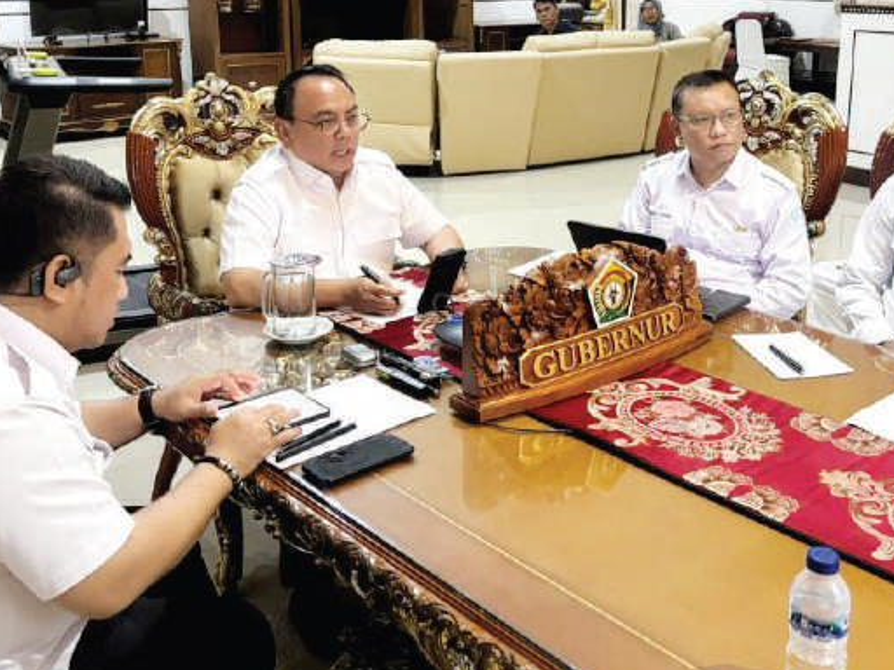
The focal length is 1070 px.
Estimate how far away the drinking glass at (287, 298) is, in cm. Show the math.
Opposite edges: (290, 254), (289, 343)
Real span ≈ 17.6 cm
Apparent span = √((290 − 289)² + (343 − 254)²) = 89 px
Distance = focal length × real span / apparent span = 1070 × 17.6 / 89 = 211.6 cm
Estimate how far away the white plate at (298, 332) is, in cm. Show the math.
Opposite edges: (263, 331), (333, 326)
Real span ≈ 13.9 cm
Apparent span = √((333 − 263)² + (331 − 326)²) = 70 px
Distance = focal length × real span / apparent span = 1070 × 13.9 / 70 = 212.5 cm
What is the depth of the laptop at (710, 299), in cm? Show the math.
Opposite edges: (569, 220), (739, 311)
Real span ≈ 40.4 cm
Apparent span = √((739 − 569)² + (311 − 220)²) = 193 px
Distance = focal length × real span / apparent span = 1070 × 40.4 / 193 = 224.0 cm
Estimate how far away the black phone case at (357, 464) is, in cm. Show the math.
Opposite edges: (305, 479), (407, 441)
Real span ≈ 15.9 cm
Apparent span = √((407 − 305)² + (479 − 441)²) = 109 px
Distance = focal length × real span / apparent span = 1070 × 15.9 / 109 = 156.1 cm
